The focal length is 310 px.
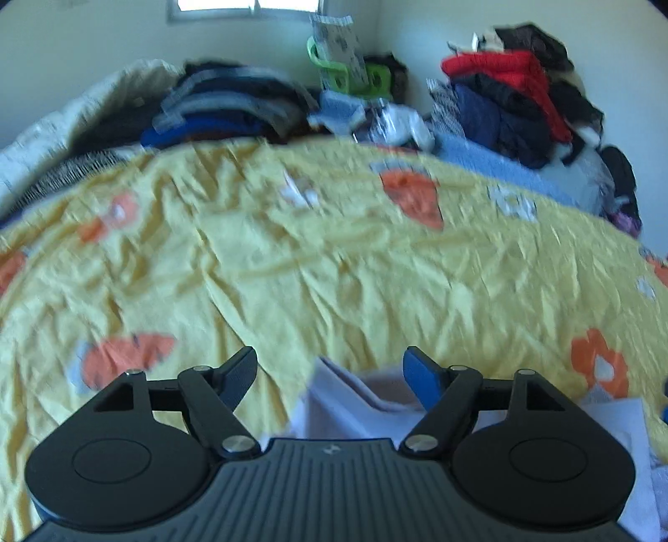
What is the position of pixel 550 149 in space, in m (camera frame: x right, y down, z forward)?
(1.041, -0.605, 1.122)

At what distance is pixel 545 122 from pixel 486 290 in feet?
4.199

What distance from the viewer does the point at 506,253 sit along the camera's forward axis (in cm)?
32.4

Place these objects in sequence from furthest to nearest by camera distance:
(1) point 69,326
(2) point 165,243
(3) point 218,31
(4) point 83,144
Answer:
(3) point 218,31 → (4) point 83,144 → (2) point 165,243 → (1) point 69,326

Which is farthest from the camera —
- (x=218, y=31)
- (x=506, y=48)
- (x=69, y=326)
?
(x=218, y=31)

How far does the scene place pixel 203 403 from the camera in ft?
0.238

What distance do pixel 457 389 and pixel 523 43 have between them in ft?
5.463

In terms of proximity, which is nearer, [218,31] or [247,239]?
[247,239]

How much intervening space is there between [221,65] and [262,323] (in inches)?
30.57

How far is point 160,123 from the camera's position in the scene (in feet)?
1.547

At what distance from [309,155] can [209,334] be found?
0.346 metres

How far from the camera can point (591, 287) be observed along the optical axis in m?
0.301

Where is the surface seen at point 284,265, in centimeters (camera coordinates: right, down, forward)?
(-4.0, -1.0, 27.1)

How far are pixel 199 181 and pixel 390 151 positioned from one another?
0.335m

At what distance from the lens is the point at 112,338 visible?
0.657 feet

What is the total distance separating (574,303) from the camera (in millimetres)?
275

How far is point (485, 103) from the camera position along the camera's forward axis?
1067mm

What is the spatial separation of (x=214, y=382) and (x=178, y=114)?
54.3 centimetres

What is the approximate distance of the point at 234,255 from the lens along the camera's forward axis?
276 mm

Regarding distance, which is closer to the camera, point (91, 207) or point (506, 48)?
point (91, 207)

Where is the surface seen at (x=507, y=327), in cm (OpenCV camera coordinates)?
(15.7, 4.5, 24.4)

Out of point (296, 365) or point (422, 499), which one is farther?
point (296, 365)

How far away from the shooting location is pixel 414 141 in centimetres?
58.4
